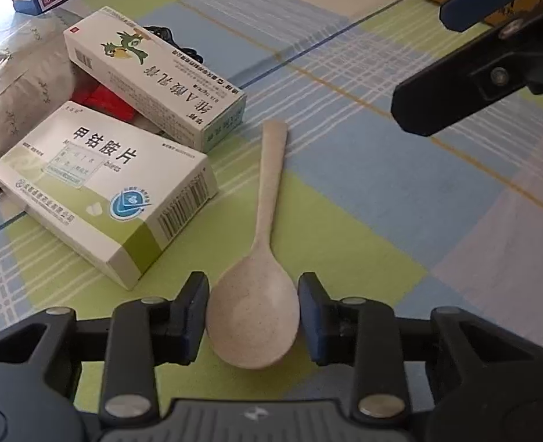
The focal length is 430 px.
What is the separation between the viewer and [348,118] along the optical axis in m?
0.244

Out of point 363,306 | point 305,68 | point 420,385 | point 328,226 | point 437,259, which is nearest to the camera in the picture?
point 363,306

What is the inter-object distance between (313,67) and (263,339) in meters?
0.200

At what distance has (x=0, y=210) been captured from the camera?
0.752 ft

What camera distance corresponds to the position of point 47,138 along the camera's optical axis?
22.7 centimetres

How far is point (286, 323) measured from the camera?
151mm

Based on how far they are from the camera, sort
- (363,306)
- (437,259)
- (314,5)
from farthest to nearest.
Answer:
(314,5), (437,259), (363,306)

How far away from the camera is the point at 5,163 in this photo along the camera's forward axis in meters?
0.217

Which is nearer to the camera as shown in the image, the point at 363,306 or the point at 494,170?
the point at 363,306

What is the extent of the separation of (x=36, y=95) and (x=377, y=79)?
0.225 m

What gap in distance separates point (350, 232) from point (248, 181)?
6.2 cm

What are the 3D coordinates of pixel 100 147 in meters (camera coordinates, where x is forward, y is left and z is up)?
(0.216, 0.091, 0.038)

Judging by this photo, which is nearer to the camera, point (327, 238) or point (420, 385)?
point (420, 385)

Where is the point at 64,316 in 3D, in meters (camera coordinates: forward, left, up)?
(0.091, 0.048, -0.023)

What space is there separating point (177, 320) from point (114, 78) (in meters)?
0.184

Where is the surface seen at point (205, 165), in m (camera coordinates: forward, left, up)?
(0.204, 0.032, 0.026)

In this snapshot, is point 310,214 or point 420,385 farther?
point 310,214

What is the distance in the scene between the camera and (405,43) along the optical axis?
29.1 cm

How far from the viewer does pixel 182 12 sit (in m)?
0.366

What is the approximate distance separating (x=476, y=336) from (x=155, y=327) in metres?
0.077

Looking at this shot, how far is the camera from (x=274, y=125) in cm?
24.1

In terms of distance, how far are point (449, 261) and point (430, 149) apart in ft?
0.235

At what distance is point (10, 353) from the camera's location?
0.257 ft
